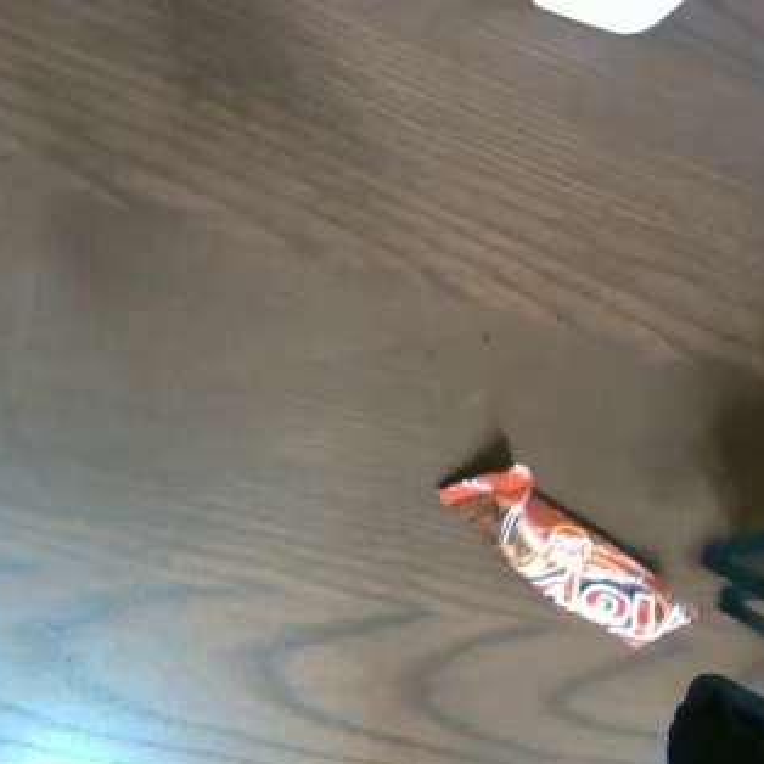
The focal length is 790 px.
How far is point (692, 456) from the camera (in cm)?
51.3
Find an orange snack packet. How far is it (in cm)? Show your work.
Location: (602, 585)
Opposite edges: (540, 587), (587, 531)
Apparent size = √((587 - 540)² + (587 - 531)²) = 73 px
Physical size ≈ 4.3 cm
Depth = focal length × physical size / apparent size = 790 × 4.3 / 73 = 46.5 cm
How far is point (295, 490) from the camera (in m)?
0.43
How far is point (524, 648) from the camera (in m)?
0.47
